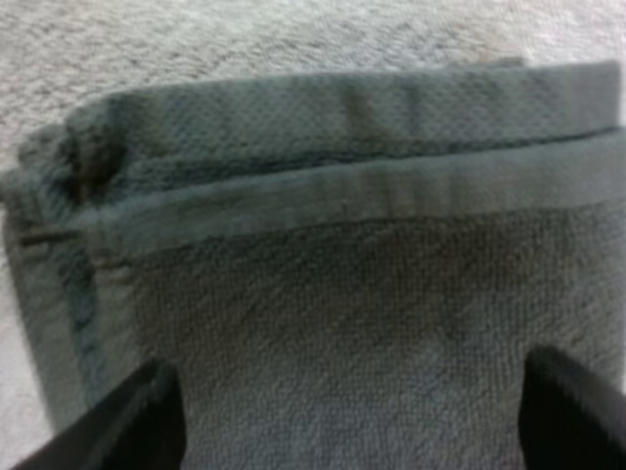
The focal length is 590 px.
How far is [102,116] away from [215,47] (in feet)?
0.111

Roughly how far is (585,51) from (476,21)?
0.032m

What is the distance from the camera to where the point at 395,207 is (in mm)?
155

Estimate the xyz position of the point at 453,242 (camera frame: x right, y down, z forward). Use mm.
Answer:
(34, -1, 159)

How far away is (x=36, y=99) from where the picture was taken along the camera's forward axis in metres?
0.154

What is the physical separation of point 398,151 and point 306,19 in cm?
4.2

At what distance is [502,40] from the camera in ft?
0.536

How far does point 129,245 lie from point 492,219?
0.094 metres

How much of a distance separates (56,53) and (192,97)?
37mm

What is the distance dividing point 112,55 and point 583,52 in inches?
4.99

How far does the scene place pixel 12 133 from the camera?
6.12 inches

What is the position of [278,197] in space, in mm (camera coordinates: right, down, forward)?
(-12, -13, 154)

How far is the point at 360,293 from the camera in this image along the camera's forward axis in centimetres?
16.1

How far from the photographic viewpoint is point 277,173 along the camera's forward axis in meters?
0.154

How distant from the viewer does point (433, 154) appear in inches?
6.13

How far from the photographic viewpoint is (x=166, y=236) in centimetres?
15.4

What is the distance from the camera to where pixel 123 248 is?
0.502 feet

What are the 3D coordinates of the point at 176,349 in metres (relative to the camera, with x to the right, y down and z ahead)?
(-0.040, 0.028, 0.161)
